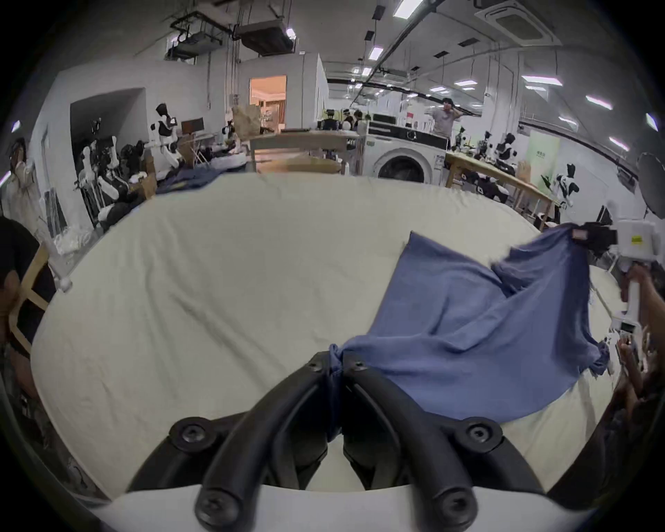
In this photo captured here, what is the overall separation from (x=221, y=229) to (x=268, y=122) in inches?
58.03

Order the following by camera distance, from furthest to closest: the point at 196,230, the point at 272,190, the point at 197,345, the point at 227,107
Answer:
the point at 227,107
the point at 272,190
the point at 196,230
the point at 197,345

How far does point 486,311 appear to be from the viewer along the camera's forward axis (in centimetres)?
25.6

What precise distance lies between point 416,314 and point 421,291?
0.048 meters

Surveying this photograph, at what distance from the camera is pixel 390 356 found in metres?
0.172

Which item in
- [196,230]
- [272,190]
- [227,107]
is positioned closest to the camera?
[196,230]

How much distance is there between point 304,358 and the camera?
212 millimetres

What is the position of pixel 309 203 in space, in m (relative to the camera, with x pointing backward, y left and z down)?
(-0.541, 0.068, -0.179)

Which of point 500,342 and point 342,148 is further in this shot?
point 342,148

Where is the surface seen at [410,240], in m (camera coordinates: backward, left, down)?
(-0.363, -0.152, -0.052)

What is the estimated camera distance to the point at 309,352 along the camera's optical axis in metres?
0.218

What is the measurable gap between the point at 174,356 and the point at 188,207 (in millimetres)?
514

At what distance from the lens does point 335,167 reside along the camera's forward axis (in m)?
1.511

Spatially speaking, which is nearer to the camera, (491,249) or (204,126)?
(491,249)

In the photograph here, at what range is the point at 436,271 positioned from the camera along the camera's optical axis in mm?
328

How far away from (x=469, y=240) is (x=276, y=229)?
506mm

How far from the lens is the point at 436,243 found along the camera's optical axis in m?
0.369

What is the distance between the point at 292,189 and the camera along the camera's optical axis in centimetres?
64.3

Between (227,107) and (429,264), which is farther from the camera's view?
(227,107)

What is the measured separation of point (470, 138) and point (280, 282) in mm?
7223

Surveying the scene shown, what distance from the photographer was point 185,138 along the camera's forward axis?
9.883 feet

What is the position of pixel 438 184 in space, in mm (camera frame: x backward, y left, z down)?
(-1251, -782, -611)

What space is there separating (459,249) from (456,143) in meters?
6.670
